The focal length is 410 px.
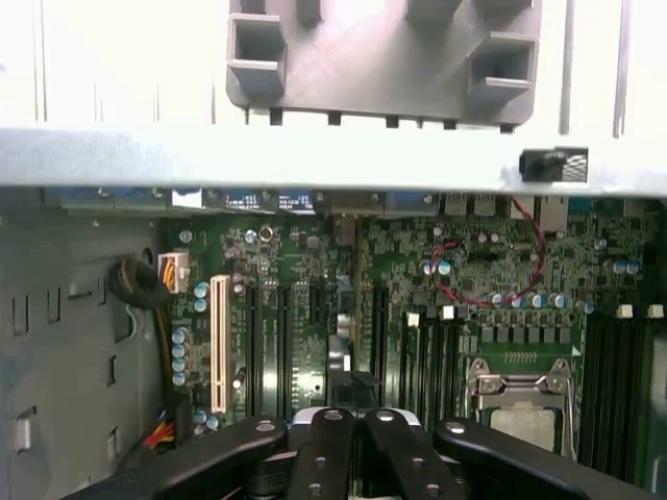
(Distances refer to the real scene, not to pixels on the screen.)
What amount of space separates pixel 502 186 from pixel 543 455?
0.069 meters

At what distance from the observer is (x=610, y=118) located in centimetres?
28.6

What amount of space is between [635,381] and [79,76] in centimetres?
42.9

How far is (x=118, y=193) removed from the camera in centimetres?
14.8

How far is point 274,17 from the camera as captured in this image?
233 millimetres

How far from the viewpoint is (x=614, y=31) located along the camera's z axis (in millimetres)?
282

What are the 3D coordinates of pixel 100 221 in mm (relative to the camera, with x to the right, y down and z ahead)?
(-111, -16, 195)

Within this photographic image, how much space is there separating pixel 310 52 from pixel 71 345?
223 millimetres

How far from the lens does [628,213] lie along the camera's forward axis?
248 mm

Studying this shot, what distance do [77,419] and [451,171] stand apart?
0.618ft

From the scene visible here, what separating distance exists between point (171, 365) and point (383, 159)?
8.67 inches

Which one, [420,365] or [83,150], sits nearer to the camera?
[83,150]

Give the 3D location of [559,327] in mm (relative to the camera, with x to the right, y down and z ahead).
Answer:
(152, 49, 272)

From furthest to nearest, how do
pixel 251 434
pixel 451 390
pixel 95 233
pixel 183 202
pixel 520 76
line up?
pixel 451 390, pixel 520 76, pixel 95 233, pixel 183 202, pixel 251 434

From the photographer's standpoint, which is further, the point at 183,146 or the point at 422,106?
the point at 422,106

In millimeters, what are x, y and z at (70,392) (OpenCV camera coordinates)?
(-114, 60, 176)

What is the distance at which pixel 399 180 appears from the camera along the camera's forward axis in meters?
0.114

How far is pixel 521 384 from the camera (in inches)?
10.65

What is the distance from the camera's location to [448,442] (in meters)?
0.096

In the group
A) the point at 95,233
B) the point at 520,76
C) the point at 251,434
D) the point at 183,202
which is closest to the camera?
the point at 251,434

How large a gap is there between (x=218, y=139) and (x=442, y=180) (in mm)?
63

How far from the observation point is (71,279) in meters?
0.174

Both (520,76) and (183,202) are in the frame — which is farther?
(520,76)
